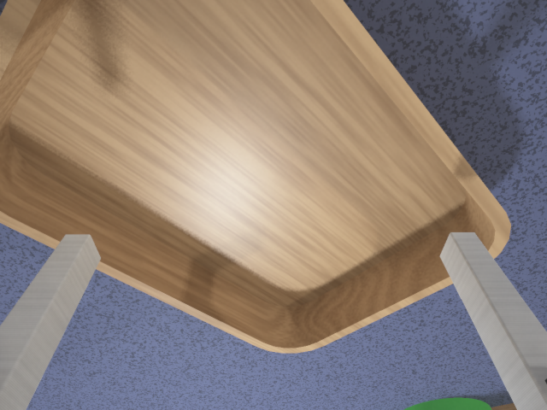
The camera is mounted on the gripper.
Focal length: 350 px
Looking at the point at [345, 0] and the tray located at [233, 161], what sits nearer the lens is the point at [345, 0].
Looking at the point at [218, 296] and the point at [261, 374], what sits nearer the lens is the point at [218, 296].
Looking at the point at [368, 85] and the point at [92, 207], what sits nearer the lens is the point at [368, 85].
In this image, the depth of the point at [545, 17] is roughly 12 centimetres.
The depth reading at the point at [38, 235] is 13 centimetres.
